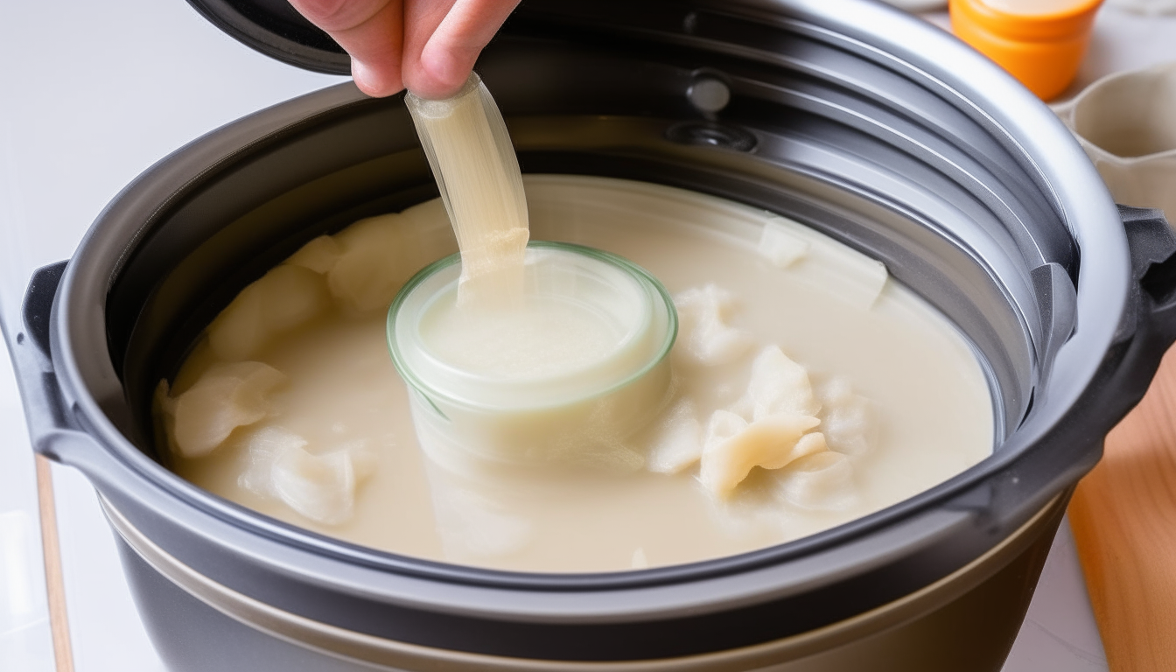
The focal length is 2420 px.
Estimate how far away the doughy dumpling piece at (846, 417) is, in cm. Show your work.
Edges: (844, 378), (849, 456)
Physical size ≈ 2.4 cm
Size in the image = √((849 - 844)² + (456 - 378)²) = 78 px
Distance = focal length × physical size / size in the image = 2420 × 2.4 / 78 = 74.5 cm
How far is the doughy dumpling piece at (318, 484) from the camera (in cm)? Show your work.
Edges: (270, 480), (356, 480)
Physical size ≈ 2.5 cm
Size in the image = 356 - 270 = 86 px
Distance = focal length × physical size / size in the image = 2420 × 2.5 / 86 = 70.3 cm
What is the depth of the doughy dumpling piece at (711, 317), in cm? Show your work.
Edges: (710, 283), (710, 367)
Physical size ≈ 2.6 cm
Size in the image = 367 - 283 = 84 px
Distance = focal length × physical size / size in the image = 2420 × 2.6 / 84 = 74.9 cm
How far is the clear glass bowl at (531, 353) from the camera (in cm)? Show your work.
Edges: (386, 337), (676, 337)
Physical size ≈ 8.7 cm
Size in the image = 676 - 386 = 290 px
Distance = focal length × physical size / size in the image = 2420 × 8.7 / 290 = 72.6 cm
